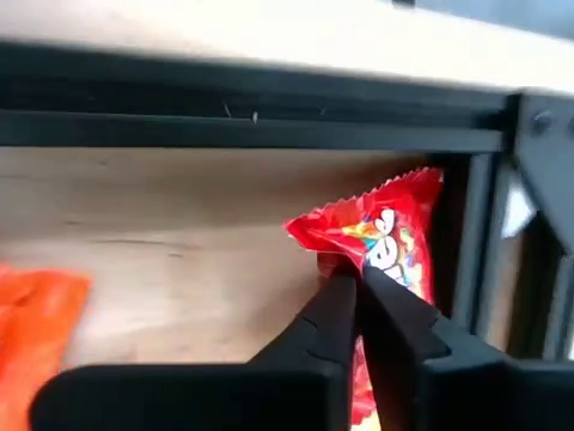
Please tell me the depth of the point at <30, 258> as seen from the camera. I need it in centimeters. 10.9 cm
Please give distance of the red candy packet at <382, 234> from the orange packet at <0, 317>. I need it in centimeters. 9.8 cm
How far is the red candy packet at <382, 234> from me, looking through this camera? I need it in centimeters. 11.6 cm
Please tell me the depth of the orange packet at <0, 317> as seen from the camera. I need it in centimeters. 9.5 cm
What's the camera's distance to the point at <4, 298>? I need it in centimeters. 9.6 cm
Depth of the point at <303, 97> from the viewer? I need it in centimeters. 10.7 cm
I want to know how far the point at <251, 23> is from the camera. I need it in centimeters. 10.6 cm
